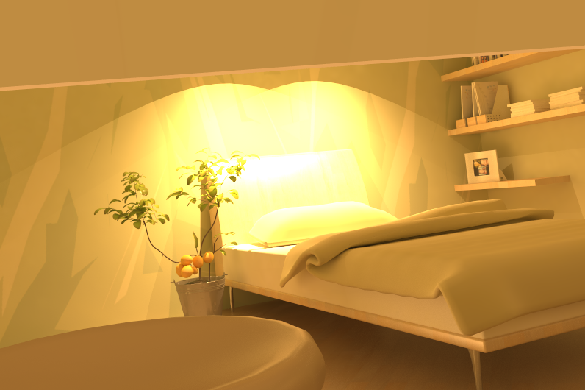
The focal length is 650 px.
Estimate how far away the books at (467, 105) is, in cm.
469.0
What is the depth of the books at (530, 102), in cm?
417.7
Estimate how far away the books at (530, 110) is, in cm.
416.2
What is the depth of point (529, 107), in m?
4.15
